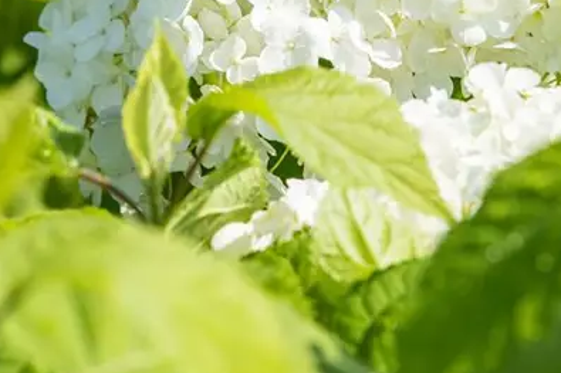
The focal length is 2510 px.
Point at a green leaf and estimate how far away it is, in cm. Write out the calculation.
Location: (333, 132)
Opposite edges: (202, 98), (449, 209)
Size in the image = √((449 − 202)² + (209 − 98)²) = 271 px
True size ≈ 6.6 cm
Depth = focal length × true size ÷ size in the image = 2510 × 6.6 ÷ 271 = 61.1 cm
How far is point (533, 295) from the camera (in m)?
0.54
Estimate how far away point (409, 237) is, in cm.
65.5
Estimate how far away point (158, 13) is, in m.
0.71
